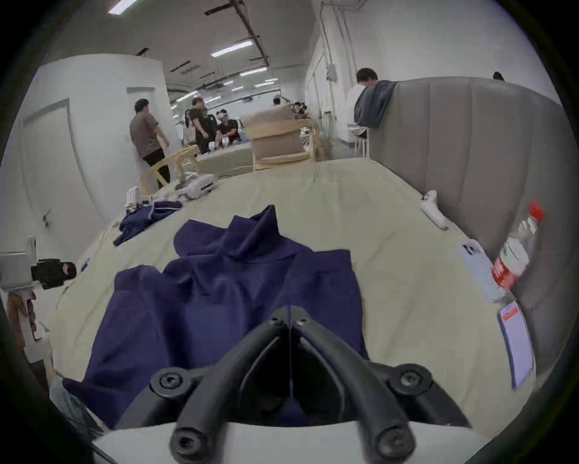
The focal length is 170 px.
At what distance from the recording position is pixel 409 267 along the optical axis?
0.258m

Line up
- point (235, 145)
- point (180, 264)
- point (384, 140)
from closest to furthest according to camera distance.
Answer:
point (180, 264)
point (384, 140)
point (235, 145)

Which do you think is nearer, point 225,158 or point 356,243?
point 356,243

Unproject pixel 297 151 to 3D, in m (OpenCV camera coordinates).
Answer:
(0.060, -0.603, 1.198)

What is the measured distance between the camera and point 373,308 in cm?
21.7

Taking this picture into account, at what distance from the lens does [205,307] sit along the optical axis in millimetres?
229

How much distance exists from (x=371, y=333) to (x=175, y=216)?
2.441 feet

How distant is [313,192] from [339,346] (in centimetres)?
51.3

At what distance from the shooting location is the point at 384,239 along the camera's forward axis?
1.062 feet

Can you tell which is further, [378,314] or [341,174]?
[341,174]

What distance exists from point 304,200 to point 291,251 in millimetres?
235

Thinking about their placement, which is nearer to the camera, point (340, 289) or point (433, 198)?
point (340, 289)

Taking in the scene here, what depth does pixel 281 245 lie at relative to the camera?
0.340 metres

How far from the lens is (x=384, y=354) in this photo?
0.530ft

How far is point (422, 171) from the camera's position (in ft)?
1.367

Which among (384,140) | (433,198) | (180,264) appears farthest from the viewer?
(384,140)

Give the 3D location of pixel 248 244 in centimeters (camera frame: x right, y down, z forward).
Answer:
(-7.8, 2.3, 32.3)

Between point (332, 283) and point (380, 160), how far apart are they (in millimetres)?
713

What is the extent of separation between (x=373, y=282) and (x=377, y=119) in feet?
2.201

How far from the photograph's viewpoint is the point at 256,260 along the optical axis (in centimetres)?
31.2

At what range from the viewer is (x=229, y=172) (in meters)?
1.917

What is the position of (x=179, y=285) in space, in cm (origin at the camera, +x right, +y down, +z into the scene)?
(-20.1, 9.8, 26.6)

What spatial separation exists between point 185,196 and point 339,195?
71.0 centimetres
